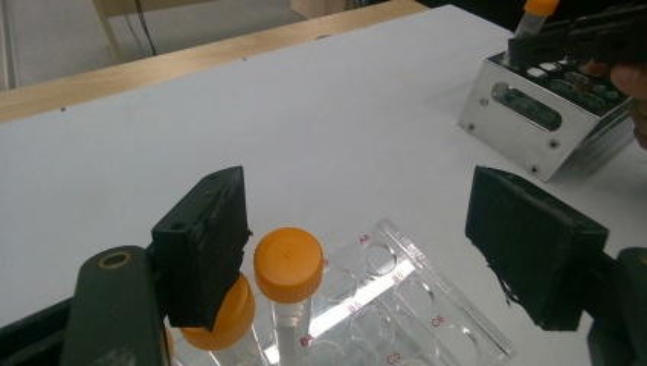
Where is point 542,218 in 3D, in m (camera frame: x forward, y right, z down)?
(0.071, 0.047, 0.008)

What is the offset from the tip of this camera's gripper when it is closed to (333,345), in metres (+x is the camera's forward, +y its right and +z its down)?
(0.019, -0.006, 0.063)

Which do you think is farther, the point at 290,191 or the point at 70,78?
the point at 70,78

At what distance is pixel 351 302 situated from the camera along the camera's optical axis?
0.467ft

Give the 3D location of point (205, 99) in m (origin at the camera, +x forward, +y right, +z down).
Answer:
(0.351, -0.126, -0.089)

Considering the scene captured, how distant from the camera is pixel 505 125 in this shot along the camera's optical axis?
0.304m

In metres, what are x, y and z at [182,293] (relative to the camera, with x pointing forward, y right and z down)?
(0.068, -0.029, 0.023)

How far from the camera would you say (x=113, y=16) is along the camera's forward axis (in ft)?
4.173

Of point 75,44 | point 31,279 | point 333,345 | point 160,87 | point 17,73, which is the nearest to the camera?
point 333,345

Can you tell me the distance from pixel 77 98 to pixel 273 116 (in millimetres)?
233

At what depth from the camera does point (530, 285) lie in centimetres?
7.5

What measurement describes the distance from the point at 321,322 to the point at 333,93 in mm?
284

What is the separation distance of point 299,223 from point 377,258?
0.106 metres

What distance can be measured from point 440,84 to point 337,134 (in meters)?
0.164

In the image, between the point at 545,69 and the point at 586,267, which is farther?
the point at 545,69

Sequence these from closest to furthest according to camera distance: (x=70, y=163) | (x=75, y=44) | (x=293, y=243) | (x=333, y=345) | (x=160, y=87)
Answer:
(x=293, y=243), (x=333, y=345), (x=70, y=163), (x=160, y=87), (x=75, y=44)

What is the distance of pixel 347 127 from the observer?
334 millimetres

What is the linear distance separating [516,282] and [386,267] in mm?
78

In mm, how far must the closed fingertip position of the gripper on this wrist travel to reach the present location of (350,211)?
153

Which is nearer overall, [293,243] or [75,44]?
[293,243]

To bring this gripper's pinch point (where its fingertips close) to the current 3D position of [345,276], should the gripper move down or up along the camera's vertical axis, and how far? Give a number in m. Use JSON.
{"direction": "down", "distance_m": 0.041}

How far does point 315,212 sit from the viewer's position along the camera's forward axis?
260 mm

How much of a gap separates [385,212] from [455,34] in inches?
14.79

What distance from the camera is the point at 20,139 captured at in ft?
0.972

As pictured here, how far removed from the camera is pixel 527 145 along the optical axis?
0.294 meters

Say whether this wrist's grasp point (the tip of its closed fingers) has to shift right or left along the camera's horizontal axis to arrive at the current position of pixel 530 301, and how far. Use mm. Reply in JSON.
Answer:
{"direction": "right", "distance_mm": 37}

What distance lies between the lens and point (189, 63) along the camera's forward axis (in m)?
0.437
